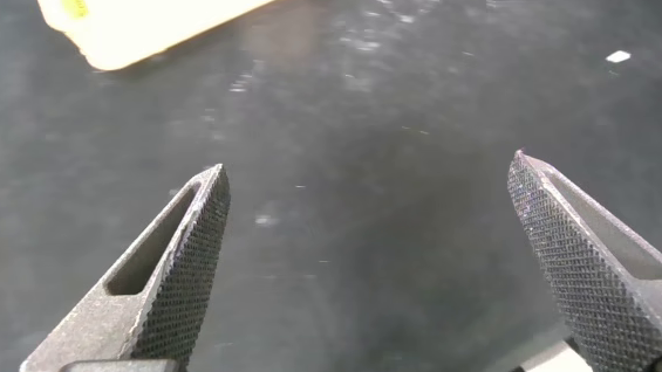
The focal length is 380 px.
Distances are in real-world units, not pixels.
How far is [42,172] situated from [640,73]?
2.136ft

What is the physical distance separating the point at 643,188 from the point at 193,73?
0.486 m

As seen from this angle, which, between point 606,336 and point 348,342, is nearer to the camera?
point 606,336

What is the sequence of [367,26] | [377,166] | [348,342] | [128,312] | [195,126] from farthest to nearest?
[367,26] → [195,126] → [377,166] → [348,342] → [128,312]

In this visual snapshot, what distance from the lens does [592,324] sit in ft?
0.271

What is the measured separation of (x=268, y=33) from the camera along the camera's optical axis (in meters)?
0.453

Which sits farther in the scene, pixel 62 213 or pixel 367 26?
pixel 367 26

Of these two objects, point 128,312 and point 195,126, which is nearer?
point 128,312

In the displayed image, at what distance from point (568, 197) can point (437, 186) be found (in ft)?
0.911

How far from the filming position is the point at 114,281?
0.080 metres

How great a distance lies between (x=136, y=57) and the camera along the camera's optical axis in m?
0.451

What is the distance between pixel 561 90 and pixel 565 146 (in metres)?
0.067

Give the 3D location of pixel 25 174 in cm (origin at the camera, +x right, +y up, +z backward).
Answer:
(-33.0, 1.2, -41.1)

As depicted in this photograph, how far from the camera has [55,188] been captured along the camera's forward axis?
402 mm

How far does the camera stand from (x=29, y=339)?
1.149 feet

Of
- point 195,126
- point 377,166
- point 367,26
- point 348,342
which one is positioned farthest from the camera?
point 367,26

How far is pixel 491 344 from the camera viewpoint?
1.045 feet

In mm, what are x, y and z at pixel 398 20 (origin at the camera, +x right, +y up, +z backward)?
(81, 197, -444)

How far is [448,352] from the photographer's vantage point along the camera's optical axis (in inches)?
12.55

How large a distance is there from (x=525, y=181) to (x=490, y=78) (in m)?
0.338

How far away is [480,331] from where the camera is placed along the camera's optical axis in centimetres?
32.3

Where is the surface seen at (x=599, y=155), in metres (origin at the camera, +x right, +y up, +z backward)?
(0.267, 0.031, -0.367)

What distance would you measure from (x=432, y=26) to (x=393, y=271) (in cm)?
28.8
